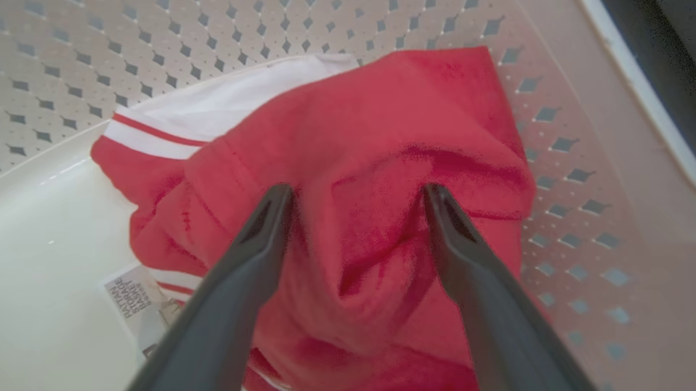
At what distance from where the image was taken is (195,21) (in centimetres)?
14.9

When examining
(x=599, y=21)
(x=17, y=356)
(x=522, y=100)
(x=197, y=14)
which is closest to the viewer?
(x=599, y=21)

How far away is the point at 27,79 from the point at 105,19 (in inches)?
1.51

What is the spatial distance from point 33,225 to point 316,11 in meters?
0.174

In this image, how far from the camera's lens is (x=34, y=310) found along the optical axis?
0.179m

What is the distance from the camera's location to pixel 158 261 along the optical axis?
6.39 inches

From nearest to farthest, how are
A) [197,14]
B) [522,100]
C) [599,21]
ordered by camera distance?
[599,21], [522,100], [197,14]

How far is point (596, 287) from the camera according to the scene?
124 mm

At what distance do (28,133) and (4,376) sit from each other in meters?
0.116

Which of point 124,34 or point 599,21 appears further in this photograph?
point 124,34

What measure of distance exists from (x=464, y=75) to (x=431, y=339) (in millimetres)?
87

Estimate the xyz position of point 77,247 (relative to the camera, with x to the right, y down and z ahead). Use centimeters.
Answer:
(-13.5, 2.6, 18.4)

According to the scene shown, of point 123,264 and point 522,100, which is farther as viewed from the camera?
point 123,264

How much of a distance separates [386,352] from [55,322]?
17.1 centimetres

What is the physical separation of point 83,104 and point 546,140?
0.646ft

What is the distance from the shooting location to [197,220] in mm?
121

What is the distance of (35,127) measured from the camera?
157mm

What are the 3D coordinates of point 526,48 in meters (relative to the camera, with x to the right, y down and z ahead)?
(0.059, -0.049, 0.110)

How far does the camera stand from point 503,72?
12.3cm

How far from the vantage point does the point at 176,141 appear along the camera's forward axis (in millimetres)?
188

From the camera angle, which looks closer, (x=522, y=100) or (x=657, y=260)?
(x=657, y=260)

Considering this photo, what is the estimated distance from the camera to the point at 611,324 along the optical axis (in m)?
0.120

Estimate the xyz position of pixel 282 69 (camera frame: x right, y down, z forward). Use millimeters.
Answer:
(-36, -70, 195)
